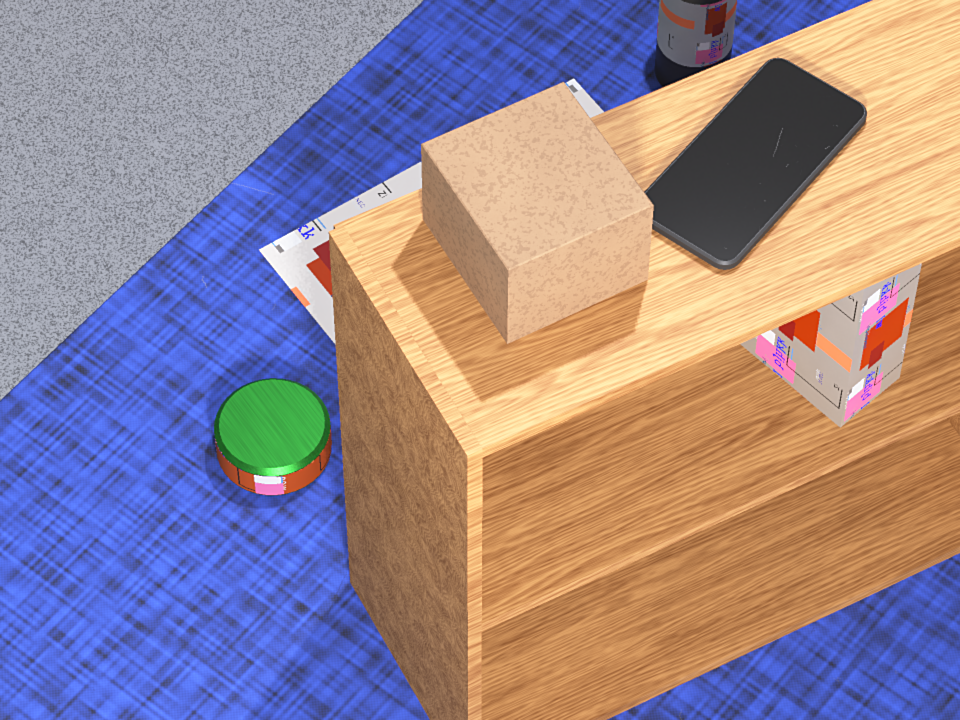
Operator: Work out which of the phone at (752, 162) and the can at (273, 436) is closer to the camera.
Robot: The phone.
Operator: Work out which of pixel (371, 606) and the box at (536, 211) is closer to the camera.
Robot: The box at (536, 211).
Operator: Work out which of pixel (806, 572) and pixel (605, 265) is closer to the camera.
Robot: Pixel (605, 265).
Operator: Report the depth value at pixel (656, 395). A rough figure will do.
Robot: About 2.2 meters from the camera.
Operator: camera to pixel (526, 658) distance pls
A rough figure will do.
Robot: I'd say 2.3 meters.
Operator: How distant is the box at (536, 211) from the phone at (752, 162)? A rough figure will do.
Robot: I'd say 0.2 meters.
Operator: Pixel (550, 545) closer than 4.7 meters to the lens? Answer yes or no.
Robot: yes
